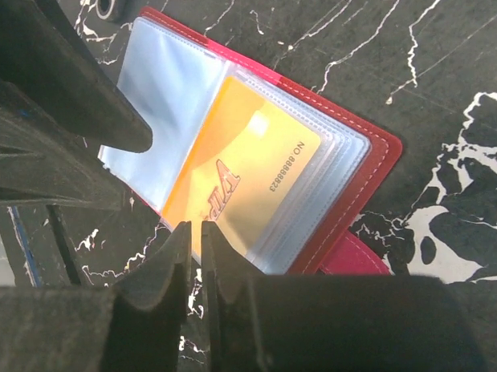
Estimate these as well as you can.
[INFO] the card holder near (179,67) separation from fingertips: 3.4 inches
